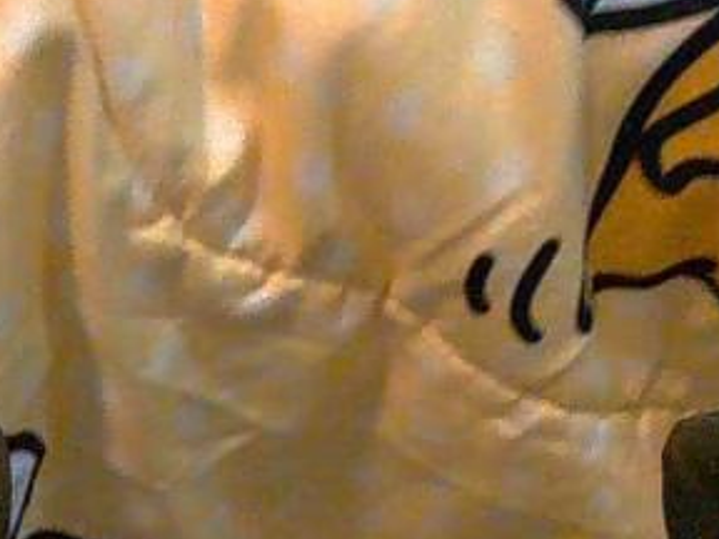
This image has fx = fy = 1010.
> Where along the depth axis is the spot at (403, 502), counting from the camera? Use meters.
0.318 m
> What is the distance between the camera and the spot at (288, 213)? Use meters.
0.250 m
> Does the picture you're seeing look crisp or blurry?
Somewhat blurry and grainy
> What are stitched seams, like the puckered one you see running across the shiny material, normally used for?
Joining pieces of fabric
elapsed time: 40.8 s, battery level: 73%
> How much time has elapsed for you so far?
So far, 40.8 seconds have elapsed.
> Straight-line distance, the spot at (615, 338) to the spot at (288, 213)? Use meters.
0.099 m
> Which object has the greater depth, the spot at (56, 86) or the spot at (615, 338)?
the spot at (615, 338)
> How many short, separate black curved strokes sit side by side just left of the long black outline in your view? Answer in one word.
Two
